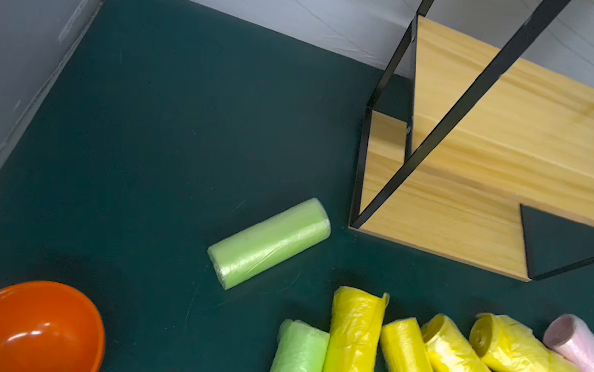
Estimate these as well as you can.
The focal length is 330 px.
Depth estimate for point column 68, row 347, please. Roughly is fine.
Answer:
about 32 centimeters
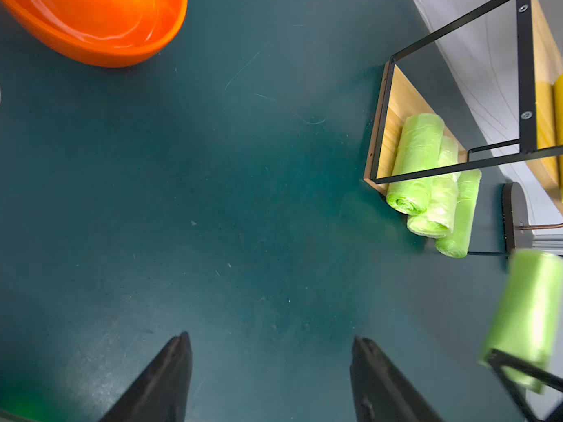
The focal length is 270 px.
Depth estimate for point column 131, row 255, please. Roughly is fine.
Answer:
about 20 centimeters
